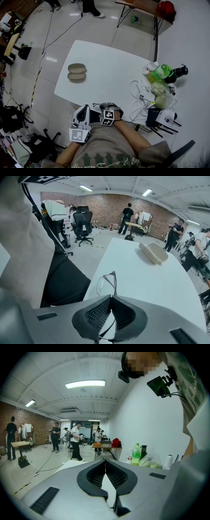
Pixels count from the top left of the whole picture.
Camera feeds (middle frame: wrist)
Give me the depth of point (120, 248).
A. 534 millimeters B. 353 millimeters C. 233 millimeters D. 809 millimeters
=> B
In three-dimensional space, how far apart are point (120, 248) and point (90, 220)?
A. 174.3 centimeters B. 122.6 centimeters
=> A
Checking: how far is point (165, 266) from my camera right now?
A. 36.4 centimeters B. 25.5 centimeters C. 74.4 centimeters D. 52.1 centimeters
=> B
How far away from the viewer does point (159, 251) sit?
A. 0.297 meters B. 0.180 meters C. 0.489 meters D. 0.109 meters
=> A
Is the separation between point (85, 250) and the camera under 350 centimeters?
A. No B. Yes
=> B
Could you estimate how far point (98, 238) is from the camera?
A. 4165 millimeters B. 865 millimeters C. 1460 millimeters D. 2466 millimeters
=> D
